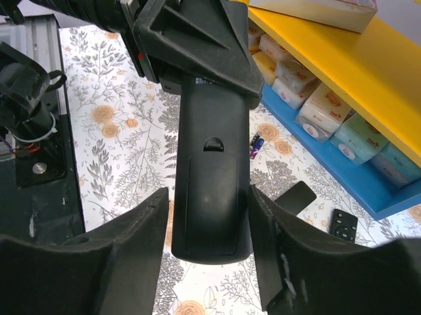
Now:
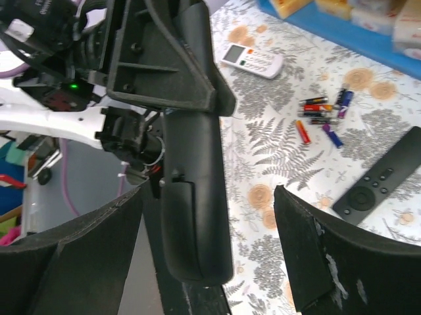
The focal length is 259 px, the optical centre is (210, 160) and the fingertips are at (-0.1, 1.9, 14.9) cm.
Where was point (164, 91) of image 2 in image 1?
[210, 60]
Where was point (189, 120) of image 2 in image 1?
[226, 98]
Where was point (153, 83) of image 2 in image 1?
[194, 46]
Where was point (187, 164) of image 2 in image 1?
[225, 138]
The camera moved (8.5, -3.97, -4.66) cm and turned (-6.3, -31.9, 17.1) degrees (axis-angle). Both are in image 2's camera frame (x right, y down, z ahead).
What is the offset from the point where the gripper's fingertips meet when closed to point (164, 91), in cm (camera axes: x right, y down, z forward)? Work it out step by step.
In image 1: (210, 60)
Lens distortion: small
With the camera's turn undone = (210, 60) rotated by (6.3, 31.9, -17.1) degrees = (329, -10)
Shift in x = 329 - 164 = 165 px
Pixels from centre = 329 - 210 = 119 px
Depth = (focal length * move right - pixels from centre * move ahead) / shift = (259 * 8.5 - 119 * (-4.66)) / 165 = (2201.5 - (-554.54)) / 165 = 2756.04 / 165 = 16.7 cm
Right of the camera = (x - centre x) * depth / focal length = (164 - 210) * 16.7 / 259 = -3.0 cm
Down from the camera = (y - centre y) * depth / focal length = (91 - 160) * 16.7 / 259 = -4.4 cm
From the fingertips = (right, down, depth) - fingertips = (-3.0, -4.4, 16.7) - (-0.1, 1.9, 14.9) = (-2.9, -6.3, 1.8) cm
Between the fingers? no
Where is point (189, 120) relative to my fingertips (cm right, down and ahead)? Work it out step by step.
In image 1: (226, 98)
Lens distortion: small
With the camera's turn undone = (226, 98) rotated by (6.3, 31.9, -17.1) degrees = (364, 23)
Shift in x = 364 - 189 = 175 px
Pixels from centre = 364 - 210 = 154 px
Depth = (focal length * move right - pixels from centre * move ahead) / shift = (259 * 8.5 - 154 * (-4.66)) / 175 = (2201.5 - (-717.64)) / 175 = 2919.14 / 175 = 16.7 cm
Right of the camera = (x - centre x) * depth / focal length = (189 - 210) * 16.7 / 259 = -1.4 cm
Down from the camera = (y - centre y) * depth / focal length = (120 - 160) * 16.7 / 259 = -2.6 cm
From the fingertips = (right, down, depth) - fingertips = (-1.4, -2.6, 16.7) - (-0.1, 1.9, 14.9) = (-1.3, -4.5, 1.8) cm
Between the fingers? no
